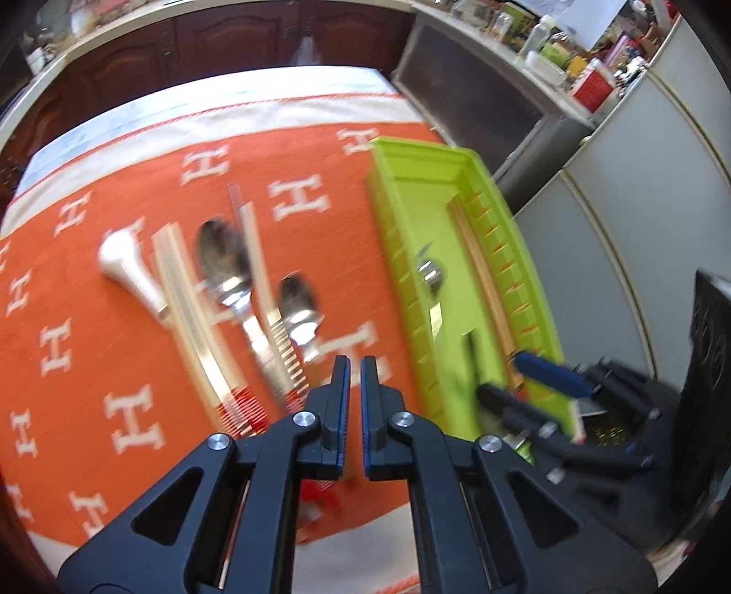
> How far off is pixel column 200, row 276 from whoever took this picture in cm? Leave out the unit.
19.4
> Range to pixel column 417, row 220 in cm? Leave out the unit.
26.1
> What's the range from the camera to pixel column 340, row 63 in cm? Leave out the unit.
74.0
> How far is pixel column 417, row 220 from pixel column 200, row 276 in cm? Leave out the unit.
20.0
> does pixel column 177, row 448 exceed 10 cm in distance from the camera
yes
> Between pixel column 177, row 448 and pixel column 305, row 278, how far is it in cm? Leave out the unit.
16.3
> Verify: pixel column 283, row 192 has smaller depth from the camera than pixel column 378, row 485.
no
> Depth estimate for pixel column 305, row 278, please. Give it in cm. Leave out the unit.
21.4
